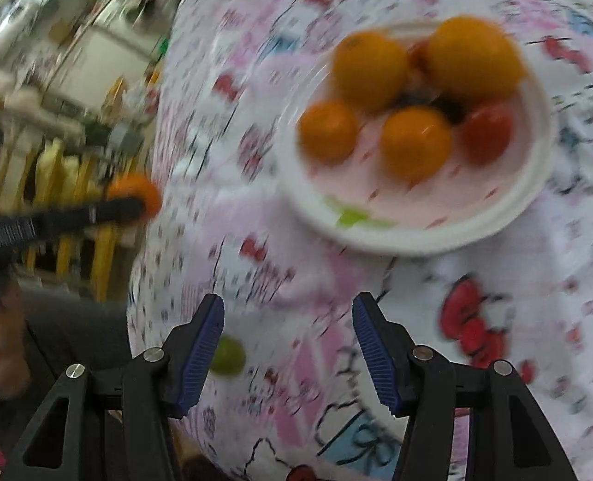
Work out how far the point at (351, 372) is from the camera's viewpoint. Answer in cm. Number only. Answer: 15.8
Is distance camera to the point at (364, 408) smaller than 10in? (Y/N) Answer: Y
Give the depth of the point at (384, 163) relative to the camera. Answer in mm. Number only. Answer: 167
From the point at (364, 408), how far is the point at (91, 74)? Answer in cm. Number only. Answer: 267.0
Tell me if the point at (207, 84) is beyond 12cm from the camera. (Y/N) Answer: Y
